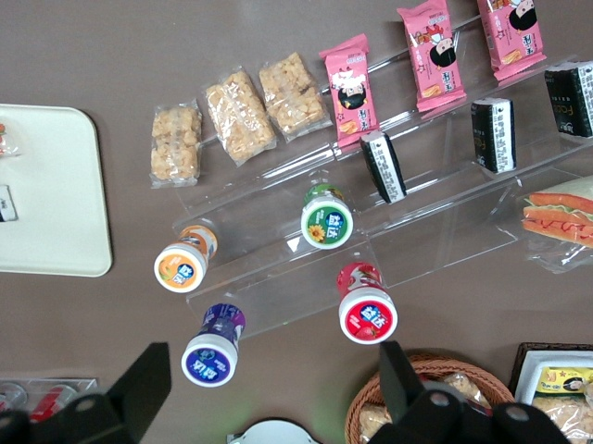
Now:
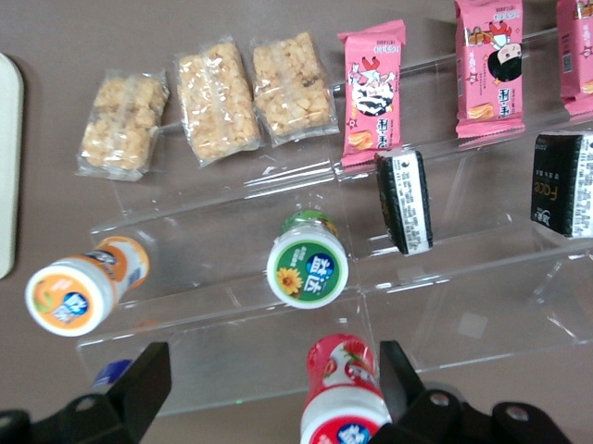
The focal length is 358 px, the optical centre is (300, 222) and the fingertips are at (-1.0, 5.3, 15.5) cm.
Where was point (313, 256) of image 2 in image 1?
[328, 215]
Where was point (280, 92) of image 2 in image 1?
[285, 103]
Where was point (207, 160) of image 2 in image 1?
[241, 161]
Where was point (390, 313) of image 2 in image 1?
[386, 243]
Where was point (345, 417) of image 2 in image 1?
[362, 302]
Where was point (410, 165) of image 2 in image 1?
[381, 144]
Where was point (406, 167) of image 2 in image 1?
[379, 147]
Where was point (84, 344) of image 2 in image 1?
[191, 297]
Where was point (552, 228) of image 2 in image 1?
[487, 167]
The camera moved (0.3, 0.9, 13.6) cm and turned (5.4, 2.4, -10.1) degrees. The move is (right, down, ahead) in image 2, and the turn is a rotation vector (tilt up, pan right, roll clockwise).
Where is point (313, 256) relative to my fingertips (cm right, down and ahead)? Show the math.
In image 1: (328, 215)
Lens distortion: small
Corrected for the turn = (328, 215) rotated by (-5.4, -2.4, 10.1) degrees = (311, 252)
Parallax in y = 252 − 256 = -4 px, too small to triangulate
Depth by eye ≈ 23.7 cm
Right of the camera = (x − centre x) × depth ÷ focal length = (313 − 300) × 23.7 ÷ 358 = 0.9 cm
Down from the camera = (y − centre y) × depth ÷ focal length = (256 − 222) × 23.7 ÷ 358 = 2.3 cm
From the fingertips = (right, down, depth) − fingertips = (0.9, 2.3, 23.7) − (-1.0, 5.3, 15.5) = (1.9, -3.0, 8.2) cm
Between the fingers? no
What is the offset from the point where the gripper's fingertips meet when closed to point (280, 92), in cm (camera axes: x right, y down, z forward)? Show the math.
In image 1: (285, 103)
Lens distortion: small
Corrected for the turn = (285, 103) rotated by (-5.4, -2.4, 10.1) degrees = (288, 137)
Parallax in y = 137 − 92 = 45 px
Pixels from centre = 137 − 222 = -85 px
Depth = (focal length × move down − pixels from centre × move ahead) ÷ parallax = (358 × 0.9 − (-85) × 13.6) ÷ 45 = (322.2 − (-1156)) ÷ 45 = 1478.2 ÷ 45 = 32.8 cm
Right of the camera = (x − centre x) × depth ÷ focal length = (280 − 300) × 32.8 ÷ 358 = -1.8 cm
Down from the camera = (y − centre y) × depth ÷ focal length = (92 − 222) × 32.8 ÷ 358 = -11.9 cm
From the fingertips = (right, down, depth) − fingertips = (-1.8, -11.9, 32.8) − (-1.0, 5.3, 15.5) = (-0.8, -17.2, 17.3) cm
Between the fingers? no
